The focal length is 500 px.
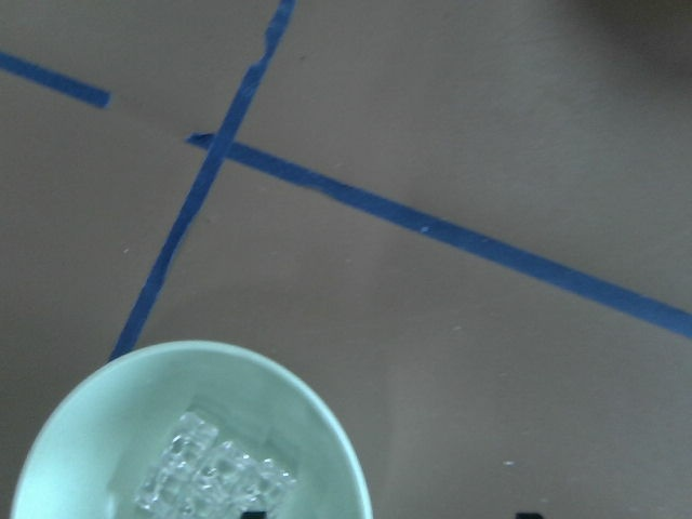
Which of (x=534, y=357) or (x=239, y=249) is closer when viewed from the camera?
(x=534, y=357)

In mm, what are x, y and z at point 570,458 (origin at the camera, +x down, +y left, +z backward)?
(84, -93, -209)

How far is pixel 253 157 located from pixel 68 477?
164mm

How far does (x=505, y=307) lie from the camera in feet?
0.729

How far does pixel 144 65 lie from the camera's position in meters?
0.270

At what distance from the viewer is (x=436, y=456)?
217mm

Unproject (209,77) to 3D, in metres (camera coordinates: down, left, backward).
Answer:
(-0.095, 0.073, -0.263)

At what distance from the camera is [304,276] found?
238mm

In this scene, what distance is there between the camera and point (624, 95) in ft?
0.749

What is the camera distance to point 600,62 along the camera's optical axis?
0.762ft

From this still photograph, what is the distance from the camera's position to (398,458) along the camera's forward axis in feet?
0.720

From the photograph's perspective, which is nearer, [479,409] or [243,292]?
[479,409]

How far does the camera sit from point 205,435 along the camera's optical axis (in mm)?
229

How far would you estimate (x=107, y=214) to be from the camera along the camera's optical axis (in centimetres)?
25.9

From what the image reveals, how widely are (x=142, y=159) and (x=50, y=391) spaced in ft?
0.413

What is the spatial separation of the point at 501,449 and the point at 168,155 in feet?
0.700

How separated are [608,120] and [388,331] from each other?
13.9 centimetres

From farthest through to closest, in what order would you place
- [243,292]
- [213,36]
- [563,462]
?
[213,36] > [243,292] > [563,462]

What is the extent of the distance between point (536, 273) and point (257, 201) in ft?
0.445

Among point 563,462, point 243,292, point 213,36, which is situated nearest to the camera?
point 563,462

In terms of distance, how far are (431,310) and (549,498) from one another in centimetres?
9.1

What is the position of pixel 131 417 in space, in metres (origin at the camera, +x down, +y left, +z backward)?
(0.070, 0.094, -0.217)

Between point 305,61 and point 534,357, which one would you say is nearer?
point 534,357
